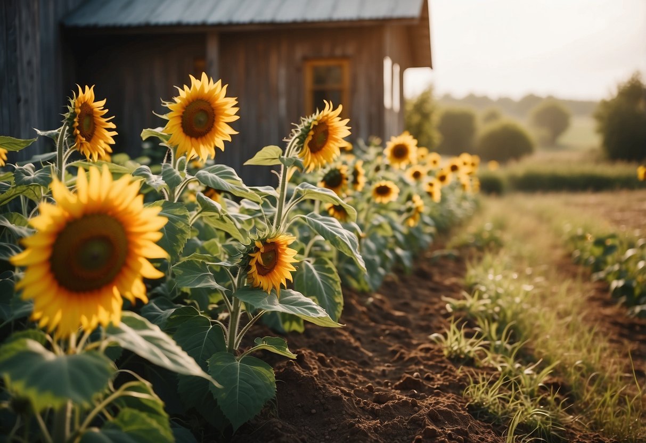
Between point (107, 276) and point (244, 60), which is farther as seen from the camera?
point (244, 60)

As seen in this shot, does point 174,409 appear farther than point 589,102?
No

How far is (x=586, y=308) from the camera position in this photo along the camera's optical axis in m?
4.62

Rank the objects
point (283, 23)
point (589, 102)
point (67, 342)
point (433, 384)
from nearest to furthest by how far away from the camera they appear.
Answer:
point (67, 342)
point (433, 384)
point (283, 23)
point (589, 102)

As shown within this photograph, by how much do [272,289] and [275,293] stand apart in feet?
0.13

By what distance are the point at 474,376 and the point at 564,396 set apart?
1.60 ft

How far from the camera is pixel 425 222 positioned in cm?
620

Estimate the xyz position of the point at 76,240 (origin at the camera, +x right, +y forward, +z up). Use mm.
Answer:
(-534, 1216, -42)

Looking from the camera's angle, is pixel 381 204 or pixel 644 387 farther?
pixel 381 204

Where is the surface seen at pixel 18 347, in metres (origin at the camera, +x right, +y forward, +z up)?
(-0.63, 1.17, -0.26)

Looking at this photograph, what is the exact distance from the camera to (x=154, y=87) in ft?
29.5

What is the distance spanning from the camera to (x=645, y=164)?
1872 centimetres

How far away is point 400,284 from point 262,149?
9.55ft

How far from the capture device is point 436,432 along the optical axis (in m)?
2.07

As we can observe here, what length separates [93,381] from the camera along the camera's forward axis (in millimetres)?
1110

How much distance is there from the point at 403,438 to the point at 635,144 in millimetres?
26932

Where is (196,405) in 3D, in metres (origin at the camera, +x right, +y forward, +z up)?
(-0.43, 1.91, -0.63)

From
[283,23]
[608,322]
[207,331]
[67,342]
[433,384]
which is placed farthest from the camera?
[283,23]

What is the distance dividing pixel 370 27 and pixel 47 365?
26.5ft

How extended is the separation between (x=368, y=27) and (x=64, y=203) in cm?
791

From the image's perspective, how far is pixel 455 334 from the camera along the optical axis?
3496mm

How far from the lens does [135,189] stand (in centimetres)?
127

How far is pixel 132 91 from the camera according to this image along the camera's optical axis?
9.05 m
